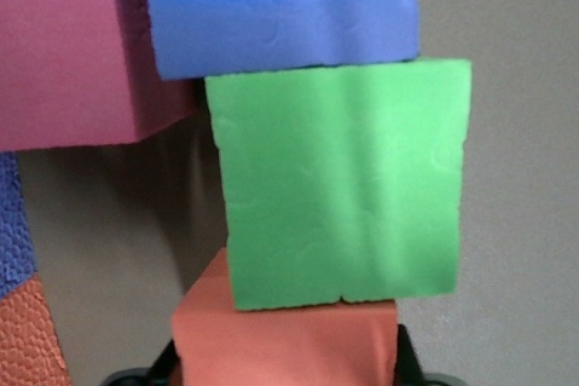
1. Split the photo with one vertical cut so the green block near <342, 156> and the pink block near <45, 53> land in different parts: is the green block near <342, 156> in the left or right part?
Right.
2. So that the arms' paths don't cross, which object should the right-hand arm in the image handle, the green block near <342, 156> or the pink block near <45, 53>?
The green block.
